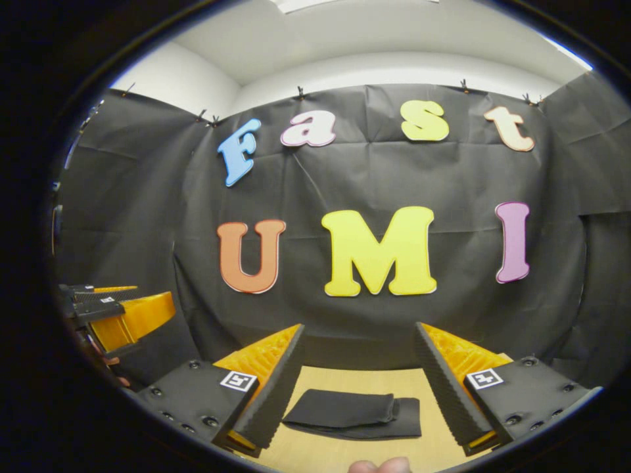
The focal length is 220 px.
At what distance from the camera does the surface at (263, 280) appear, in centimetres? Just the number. 70.2
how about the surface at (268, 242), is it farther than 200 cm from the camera no
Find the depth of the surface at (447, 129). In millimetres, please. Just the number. 571
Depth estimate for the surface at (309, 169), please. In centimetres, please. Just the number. 69.5
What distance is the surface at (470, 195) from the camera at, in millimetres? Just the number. 526
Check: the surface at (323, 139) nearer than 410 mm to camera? no
